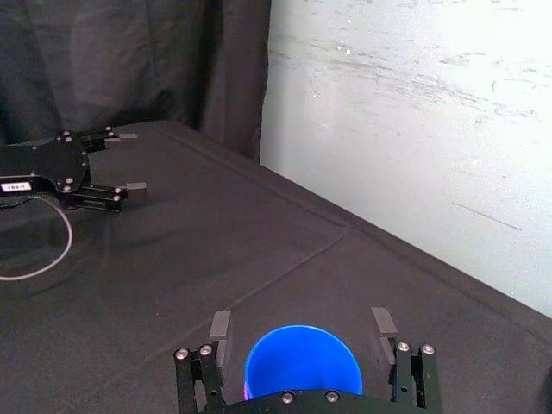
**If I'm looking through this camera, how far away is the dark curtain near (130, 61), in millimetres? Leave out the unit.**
702

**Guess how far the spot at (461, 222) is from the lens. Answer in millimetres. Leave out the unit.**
647

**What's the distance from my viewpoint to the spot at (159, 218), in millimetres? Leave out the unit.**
466

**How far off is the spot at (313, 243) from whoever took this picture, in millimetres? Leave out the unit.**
439

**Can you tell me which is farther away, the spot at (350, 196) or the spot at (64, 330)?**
spot at (350, 196)

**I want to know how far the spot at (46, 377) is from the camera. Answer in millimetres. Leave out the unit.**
270

